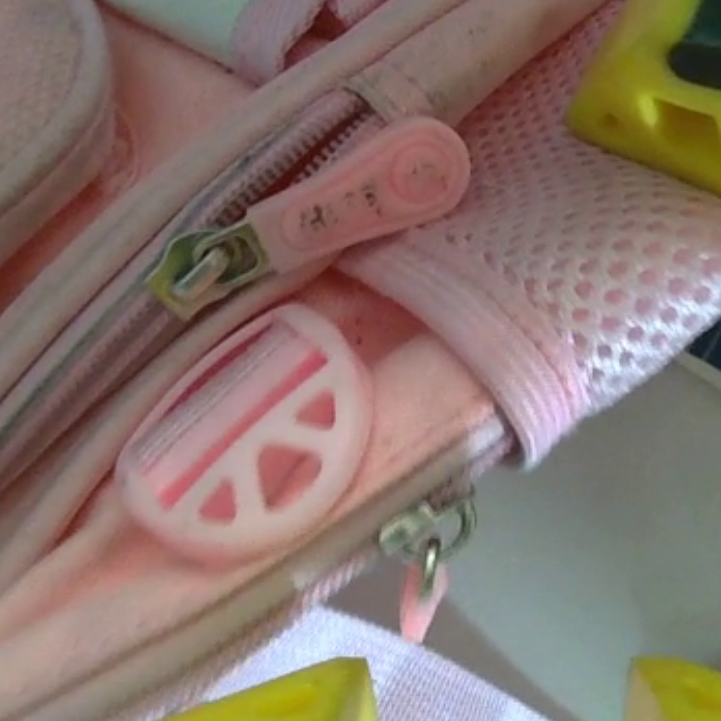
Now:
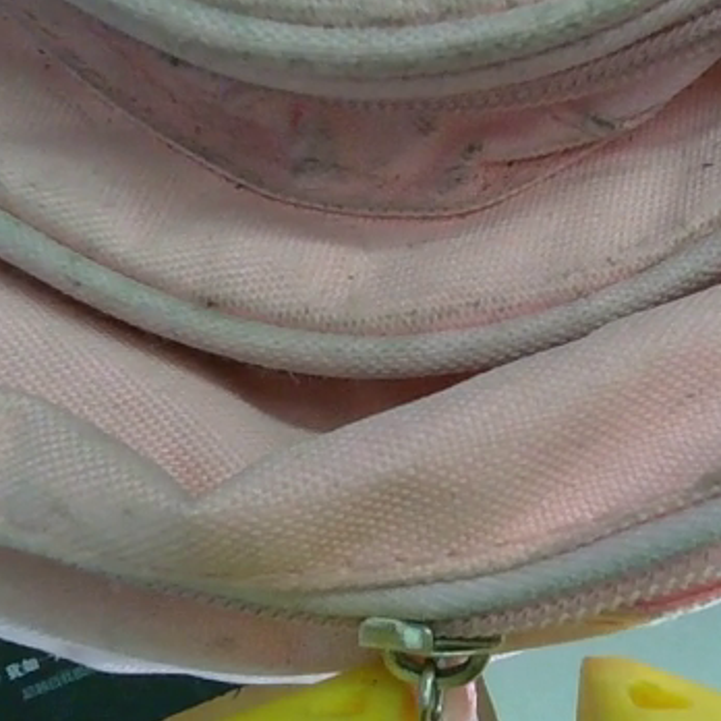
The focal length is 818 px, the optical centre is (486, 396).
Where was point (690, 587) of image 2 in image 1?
moved
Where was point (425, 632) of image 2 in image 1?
moved
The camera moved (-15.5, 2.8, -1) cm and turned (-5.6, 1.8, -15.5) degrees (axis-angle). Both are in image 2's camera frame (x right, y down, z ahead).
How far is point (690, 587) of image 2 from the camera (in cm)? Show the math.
Match in image 1: it moved, so can't triangulate
Depth: about 7.5 cm
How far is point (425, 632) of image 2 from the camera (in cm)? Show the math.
Match in image 1: it moved, so can't triangulate
Depth: about 7.6 cm
